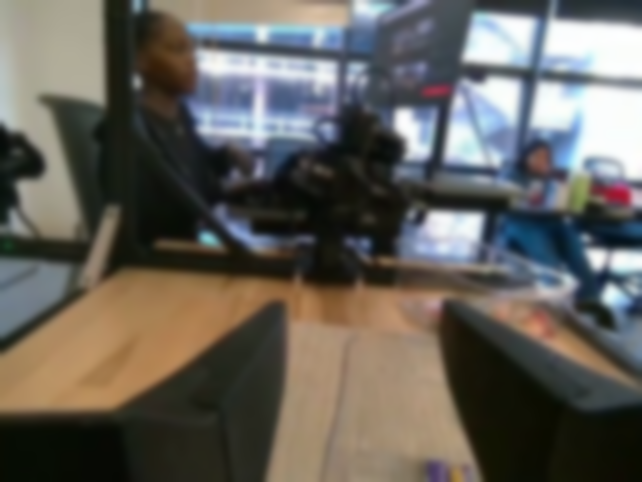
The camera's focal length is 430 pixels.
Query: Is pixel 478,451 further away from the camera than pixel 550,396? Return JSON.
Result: {"answer": true}
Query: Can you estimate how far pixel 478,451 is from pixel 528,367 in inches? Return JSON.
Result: {"answer_in": 1.0}
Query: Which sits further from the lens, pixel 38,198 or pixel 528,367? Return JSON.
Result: {"answer": "pixel 38,198"}
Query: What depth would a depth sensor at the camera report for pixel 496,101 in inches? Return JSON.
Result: {"answer_in": 136.3}
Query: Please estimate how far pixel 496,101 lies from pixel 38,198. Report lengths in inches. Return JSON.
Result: {"answer_in": 141.9}
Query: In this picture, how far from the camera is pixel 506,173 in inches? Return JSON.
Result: {"answer_in": 110.7}
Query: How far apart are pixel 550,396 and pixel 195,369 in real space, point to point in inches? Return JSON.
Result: {"answer_in": 2.1}
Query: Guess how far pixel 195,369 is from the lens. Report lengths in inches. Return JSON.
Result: {"answer_in": 2.8}
